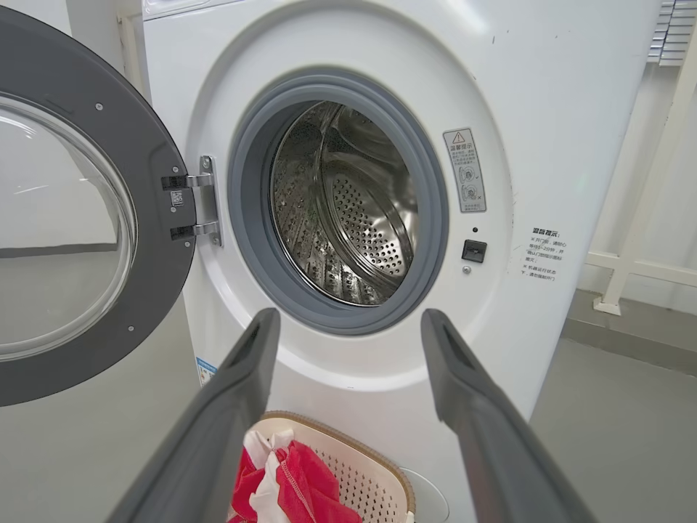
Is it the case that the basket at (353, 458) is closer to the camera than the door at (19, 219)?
No
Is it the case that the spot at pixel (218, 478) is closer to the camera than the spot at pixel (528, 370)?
Yes
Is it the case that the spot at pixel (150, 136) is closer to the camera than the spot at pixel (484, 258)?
No
